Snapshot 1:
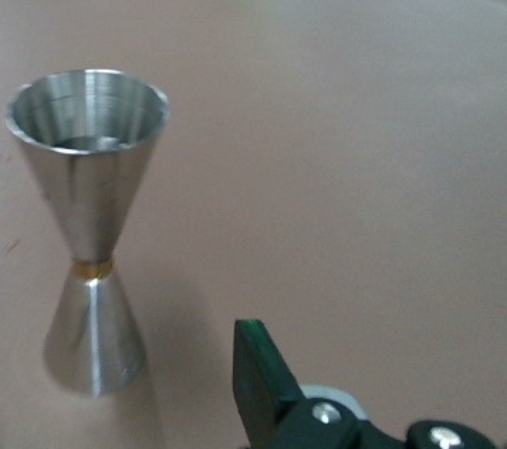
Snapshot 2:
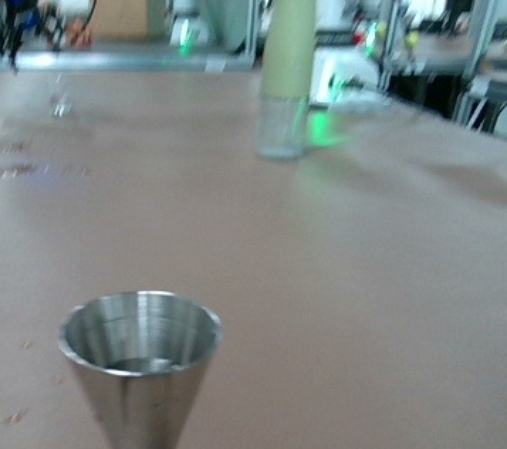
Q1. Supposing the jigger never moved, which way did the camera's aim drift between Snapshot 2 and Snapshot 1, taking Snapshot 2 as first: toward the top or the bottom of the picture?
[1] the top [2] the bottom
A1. [2] the bottom

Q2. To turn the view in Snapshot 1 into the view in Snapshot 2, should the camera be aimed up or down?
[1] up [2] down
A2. [1] up

